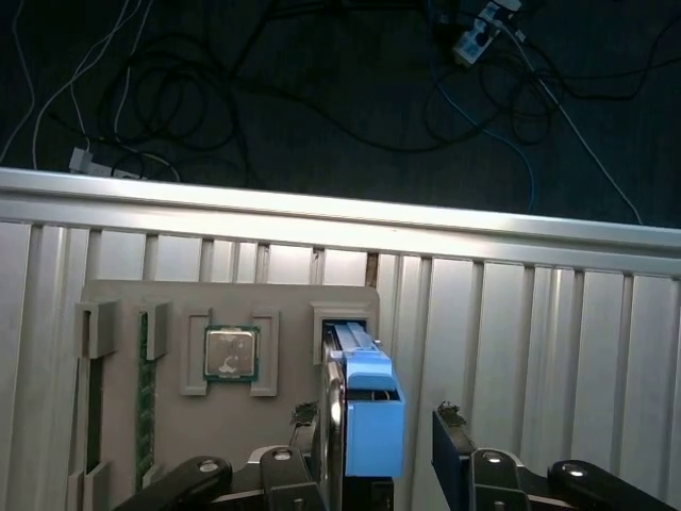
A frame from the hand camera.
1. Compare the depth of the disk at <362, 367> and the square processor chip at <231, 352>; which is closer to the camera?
Should be the disk.
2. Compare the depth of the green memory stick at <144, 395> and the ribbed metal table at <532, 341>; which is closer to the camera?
Should be the green memory stick.
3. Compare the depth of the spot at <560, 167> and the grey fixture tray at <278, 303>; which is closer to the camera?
Should be the grey fixture tray at <278, 303>.
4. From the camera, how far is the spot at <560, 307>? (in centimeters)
Its depth is about 31.4 cm.
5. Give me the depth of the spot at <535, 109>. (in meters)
The spot at <535, 109> sits about 1.139 m away.
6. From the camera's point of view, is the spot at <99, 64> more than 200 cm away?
No.
